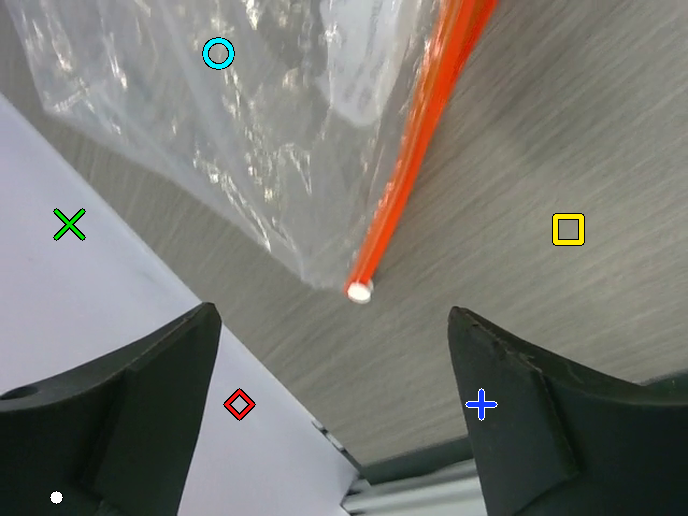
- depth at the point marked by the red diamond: 0.43 m.
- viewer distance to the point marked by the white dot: 0.07 m.
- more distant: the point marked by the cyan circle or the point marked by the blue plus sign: The point marked by the cyan circle.
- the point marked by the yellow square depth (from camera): 0.20 m.
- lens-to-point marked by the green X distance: 0.41 m.
